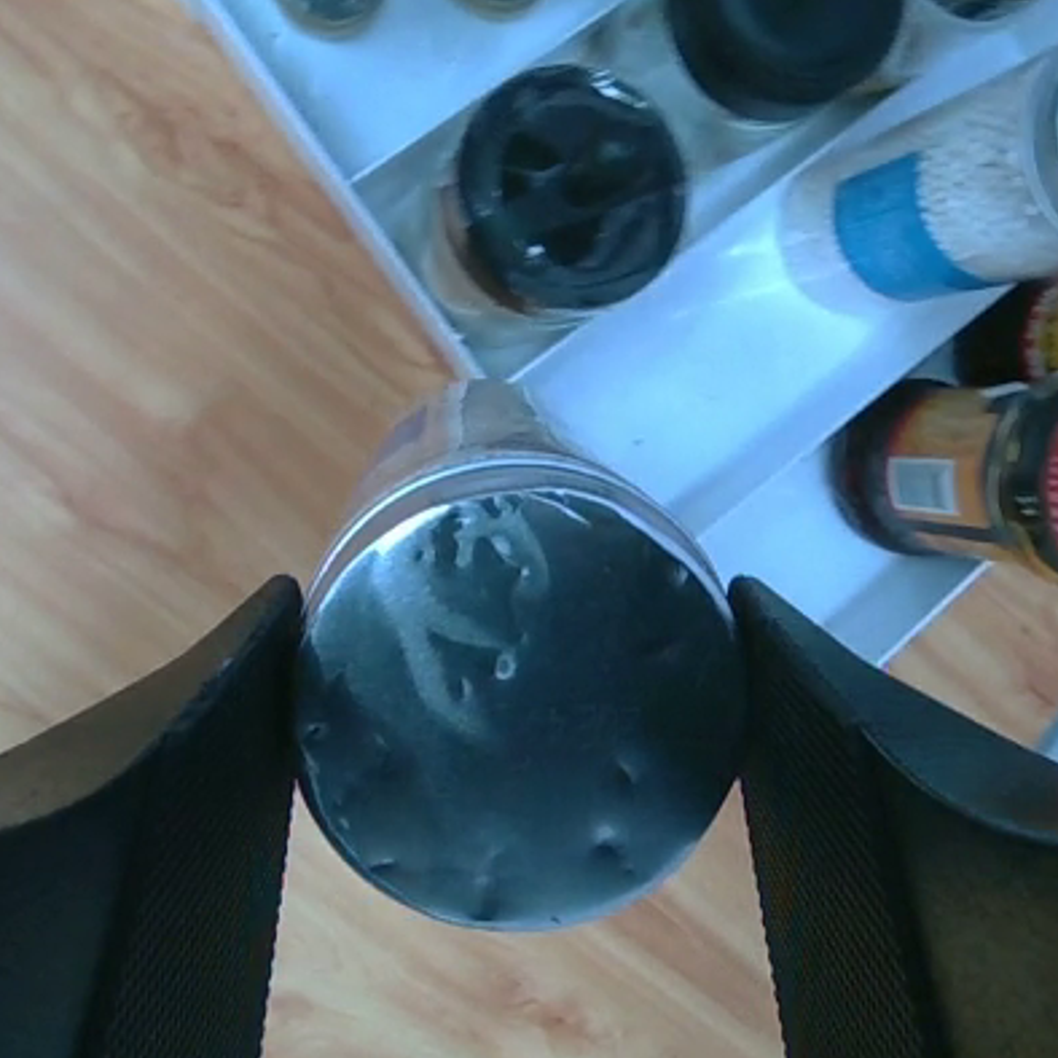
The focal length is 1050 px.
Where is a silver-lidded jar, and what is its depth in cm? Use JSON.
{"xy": [524, 694], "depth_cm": 11.7}
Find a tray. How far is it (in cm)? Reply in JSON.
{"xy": [710, 385], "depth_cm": 38.6}
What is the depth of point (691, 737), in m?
0.120
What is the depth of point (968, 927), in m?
0.062
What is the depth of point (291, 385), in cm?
35.6
